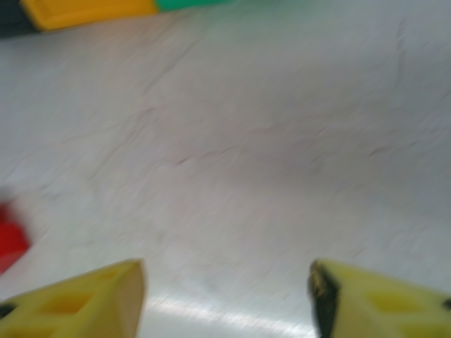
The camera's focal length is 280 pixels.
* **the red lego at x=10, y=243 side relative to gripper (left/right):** Left.
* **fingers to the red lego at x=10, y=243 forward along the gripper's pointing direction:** 129 mm.
